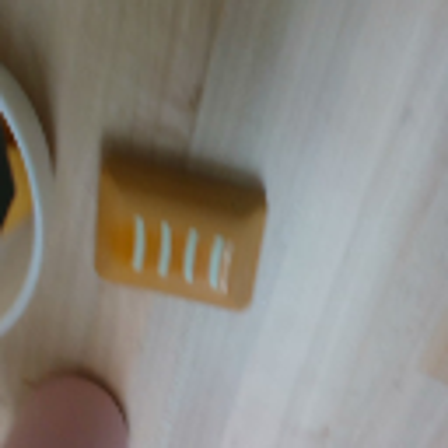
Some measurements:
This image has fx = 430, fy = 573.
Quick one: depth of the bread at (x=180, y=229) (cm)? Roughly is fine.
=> It's roughly 23 cm from the lens.
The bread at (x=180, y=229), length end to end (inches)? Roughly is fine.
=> Roughly 3 in.
